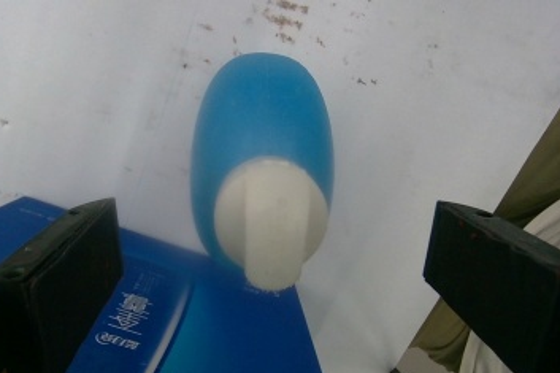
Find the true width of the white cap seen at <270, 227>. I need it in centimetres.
Best guess: 3.0cm.
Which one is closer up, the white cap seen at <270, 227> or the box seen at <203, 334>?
Looks like the white cap.
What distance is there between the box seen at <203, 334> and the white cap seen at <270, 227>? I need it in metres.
Close to 0.147m.
